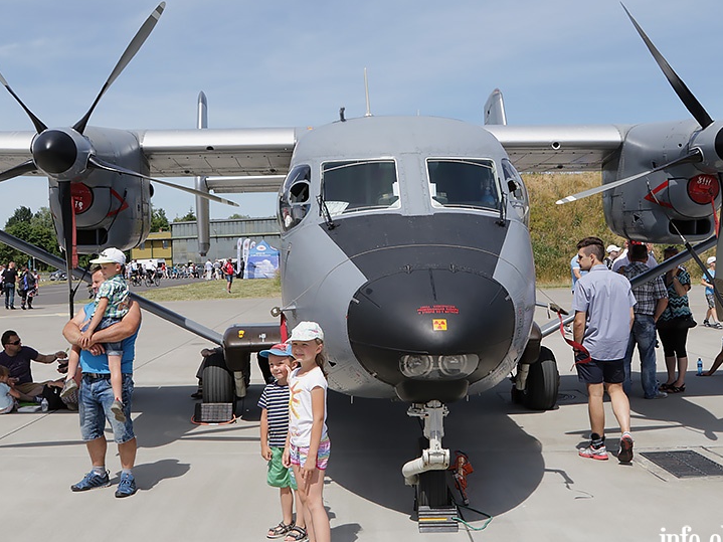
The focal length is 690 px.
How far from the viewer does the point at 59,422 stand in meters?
7.69

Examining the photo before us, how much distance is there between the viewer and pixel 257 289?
3302cm

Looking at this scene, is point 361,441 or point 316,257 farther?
point 361,441

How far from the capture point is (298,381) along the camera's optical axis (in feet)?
12.5

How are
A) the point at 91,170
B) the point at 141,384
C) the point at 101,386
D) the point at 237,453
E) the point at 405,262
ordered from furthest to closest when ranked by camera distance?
the point at 141,384
the point at 91,170
the point at 237,453
the point at 101,386
the point at 405,262

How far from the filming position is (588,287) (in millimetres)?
5806

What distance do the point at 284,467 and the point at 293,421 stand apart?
1.64 feet

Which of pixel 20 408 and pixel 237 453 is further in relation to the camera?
pixel 20 408

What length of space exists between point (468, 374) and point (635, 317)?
5.03 m

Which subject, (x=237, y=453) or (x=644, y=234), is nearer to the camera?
(x=237, y=453)

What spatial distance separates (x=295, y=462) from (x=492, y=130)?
6224 millimetres

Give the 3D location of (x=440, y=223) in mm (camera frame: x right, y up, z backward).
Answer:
(567, 337, -4944)

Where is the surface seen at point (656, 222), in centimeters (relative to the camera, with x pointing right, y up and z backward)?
(352, 58, -827)

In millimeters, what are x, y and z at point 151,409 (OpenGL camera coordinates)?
(-2530, -1671, -8326)

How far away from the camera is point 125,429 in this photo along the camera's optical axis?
5172 mm

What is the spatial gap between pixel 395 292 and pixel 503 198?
1.77 m

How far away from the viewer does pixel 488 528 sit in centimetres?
432

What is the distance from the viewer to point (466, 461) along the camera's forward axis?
184 inches

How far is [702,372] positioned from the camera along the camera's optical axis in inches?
388

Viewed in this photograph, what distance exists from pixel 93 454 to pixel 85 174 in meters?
3.32

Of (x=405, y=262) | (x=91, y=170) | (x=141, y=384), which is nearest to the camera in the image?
(x=405, y=262)

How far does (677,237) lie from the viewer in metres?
8.19

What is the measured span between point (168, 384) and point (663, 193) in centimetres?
714
